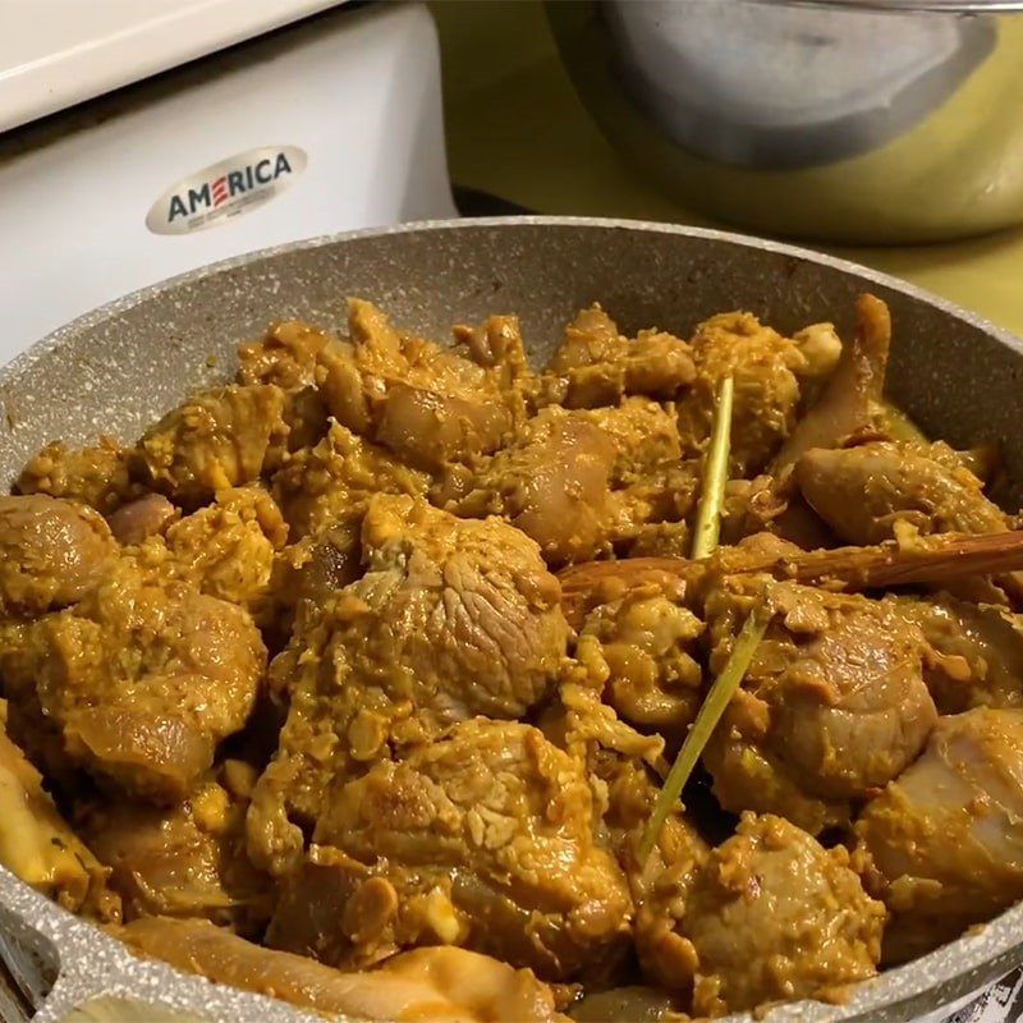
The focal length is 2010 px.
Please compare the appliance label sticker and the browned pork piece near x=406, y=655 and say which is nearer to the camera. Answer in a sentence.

Comparing the appliance label sticker and the browned pork piece near x=406, y=655, the smaller distance from the camera belongs to the browned pork piece.

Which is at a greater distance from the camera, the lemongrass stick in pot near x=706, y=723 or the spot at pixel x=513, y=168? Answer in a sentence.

Comparing how far the lemongrass stick in pot near x=706, y=723 and the spot at pixel x=513, y=168 are from the camera, the farther is the spot at pixel x=513, y=168.

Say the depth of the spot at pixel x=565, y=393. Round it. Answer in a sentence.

The distance between the lens and the spot at pixel x=565, y=393 is 25 inches.

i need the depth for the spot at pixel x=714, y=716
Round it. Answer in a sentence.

The range from the camera to the spot at pixel x=714, y=716 is 19 inches.

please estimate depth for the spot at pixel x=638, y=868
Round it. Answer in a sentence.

The distance between the camera and the spot at pixel x=638, y=868 comes out to 19 inches.

